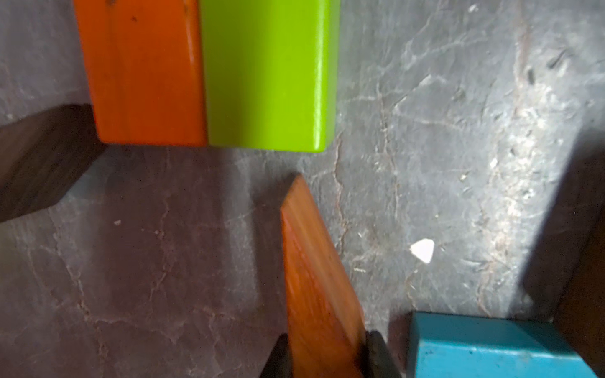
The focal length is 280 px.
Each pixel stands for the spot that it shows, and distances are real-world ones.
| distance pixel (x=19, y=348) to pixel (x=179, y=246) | 112 mm |
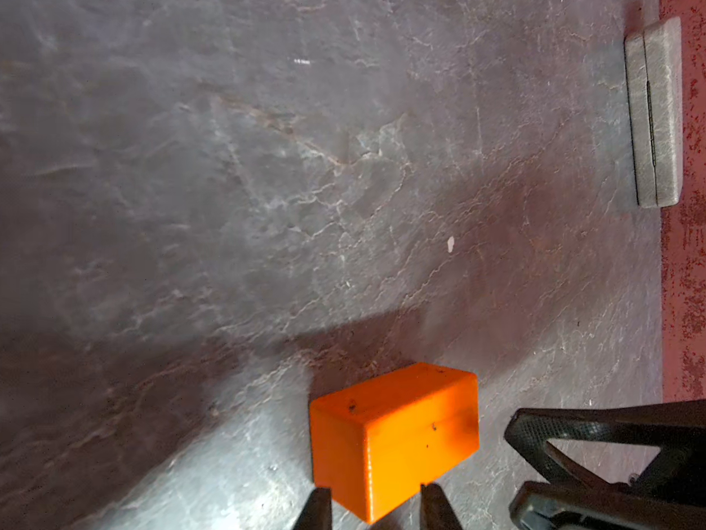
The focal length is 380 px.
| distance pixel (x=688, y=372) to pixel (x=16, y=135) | 710 mm |
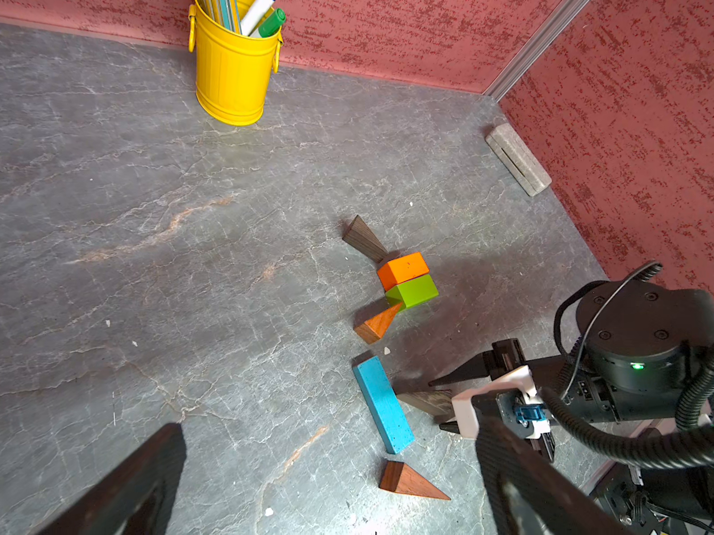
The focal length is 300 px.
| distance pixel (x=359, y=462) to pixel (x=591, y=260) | 665 mm |
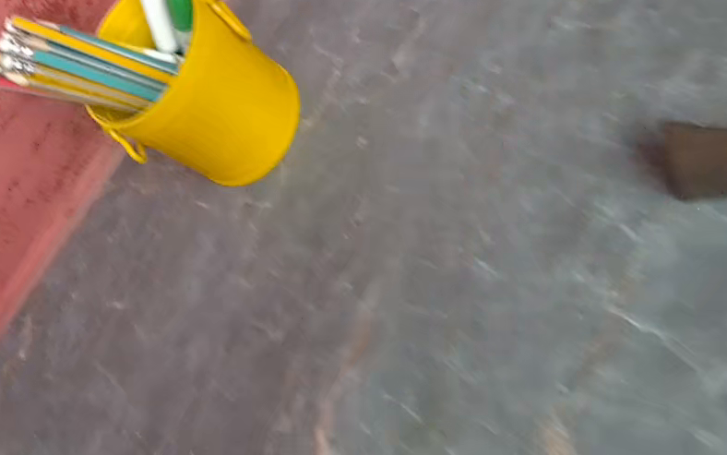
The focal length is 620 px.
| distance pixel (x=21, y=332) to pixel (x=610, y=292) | 430 mm |
